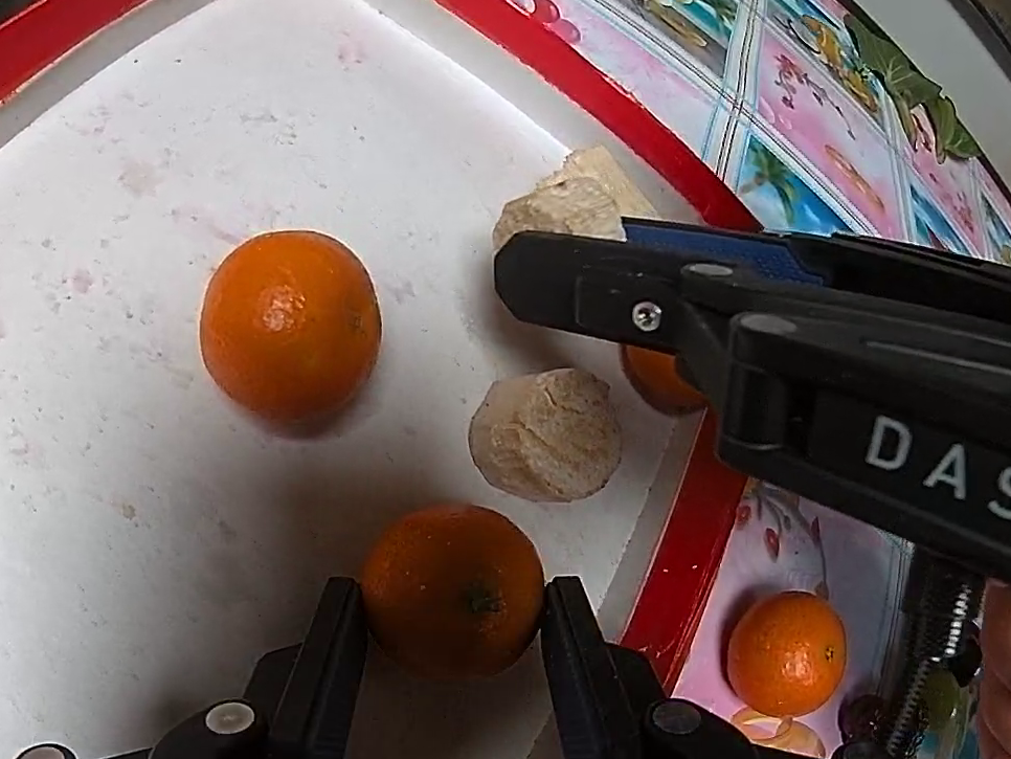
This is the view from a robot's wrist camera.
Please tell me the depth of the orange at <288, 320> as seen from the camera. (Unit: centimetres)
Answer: 10.5
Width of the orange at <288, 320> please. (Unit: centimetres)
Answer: 3.3
